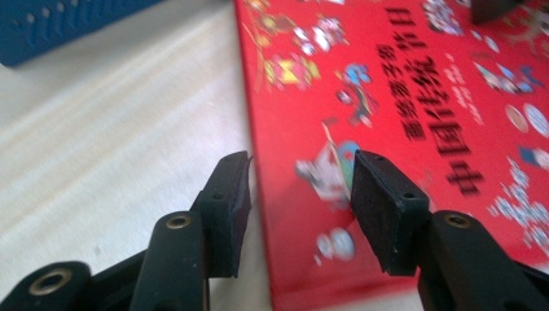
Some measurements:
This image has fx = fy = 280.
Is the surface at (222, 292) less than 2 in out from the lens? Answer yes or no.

no

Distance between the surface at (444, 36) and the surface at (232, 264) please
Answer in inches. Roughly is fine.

7 in

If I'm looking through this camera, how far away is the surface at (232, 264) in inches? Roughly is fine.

3 in

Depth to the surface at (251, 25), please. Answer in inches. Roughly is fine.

5 in

